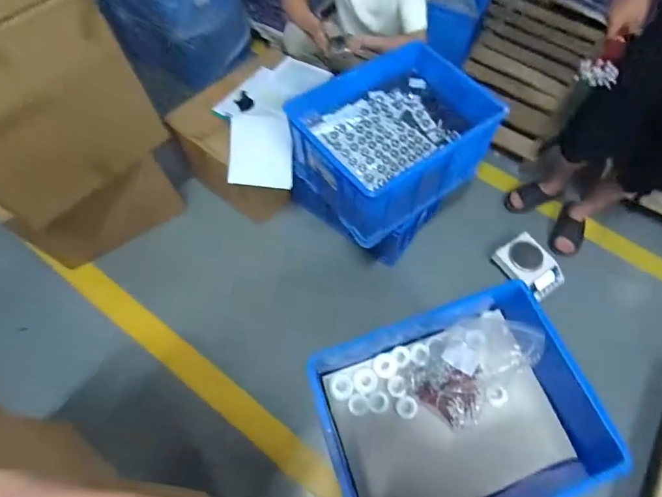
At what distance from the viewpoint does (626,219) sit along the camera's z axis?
150.6cm

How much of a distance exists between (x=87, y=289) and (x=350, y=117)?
1.332m

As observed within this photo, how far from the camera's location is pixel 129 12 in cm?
175.9

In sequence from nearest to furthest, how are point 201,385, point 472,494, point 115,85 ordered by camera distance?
point 472,494 → point 115,85 → point 201,385

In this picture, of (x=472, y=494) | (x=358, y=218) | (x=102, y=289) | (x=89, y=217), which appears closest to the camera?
(x=472, y=494)

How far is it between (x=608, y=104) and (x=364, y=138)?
0.933 metres

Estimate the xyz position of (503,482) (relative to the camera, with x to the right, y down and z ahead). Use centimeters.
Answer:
(39.9, 54.0, 84.3)

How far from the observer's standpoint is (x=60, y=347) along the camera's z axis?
1.708 metres

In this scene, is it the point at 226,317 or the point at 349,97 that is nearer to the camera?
the point at 349,97

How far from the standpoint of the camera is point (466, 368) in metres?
0.853

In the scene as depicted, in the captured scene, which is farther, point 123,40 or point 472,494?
point 123,40

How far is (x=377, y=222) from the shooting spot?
1.183m

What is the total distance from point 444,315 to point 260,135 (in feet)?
2.896

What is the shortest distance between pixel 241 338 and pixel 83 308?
0.743 metres

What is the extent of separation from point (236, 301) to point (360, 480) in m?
1.371

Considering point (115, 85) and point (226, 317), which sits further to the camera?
point (226, 317)

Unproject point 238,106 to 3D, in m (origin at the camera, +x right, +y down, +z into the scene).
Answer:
(-0.344, -0.536, 1.470)

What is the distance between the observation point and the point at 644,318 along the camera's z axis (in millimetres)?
1431

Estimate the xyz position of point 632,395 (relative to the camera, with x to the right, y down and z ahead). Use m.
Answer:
(1.124, 0.548, 1.320)

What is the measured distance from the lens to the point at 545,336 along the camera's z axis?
804 millimetres

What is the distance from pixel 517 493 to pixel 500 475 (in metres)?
0.049

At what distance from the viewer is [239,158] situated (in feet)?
4.356

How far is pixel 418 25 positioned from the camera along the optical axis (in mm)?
1408
